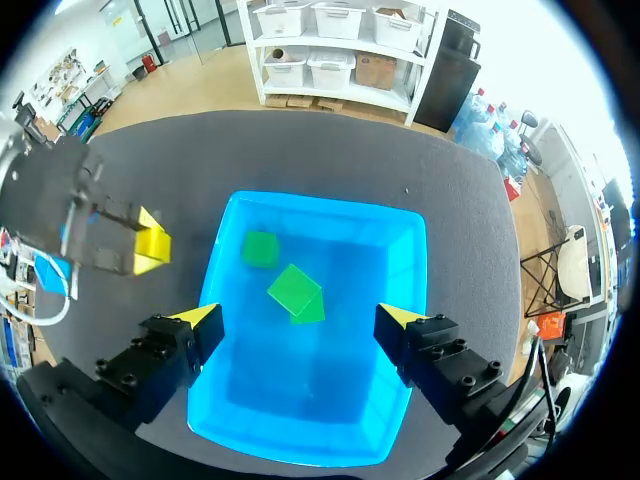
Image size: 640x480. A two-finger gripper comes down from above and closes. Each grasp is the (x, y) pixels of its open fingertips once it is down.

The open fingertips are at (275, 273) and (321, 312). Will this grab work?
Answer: Yes

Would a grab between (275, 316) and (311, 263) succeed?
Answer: Yes

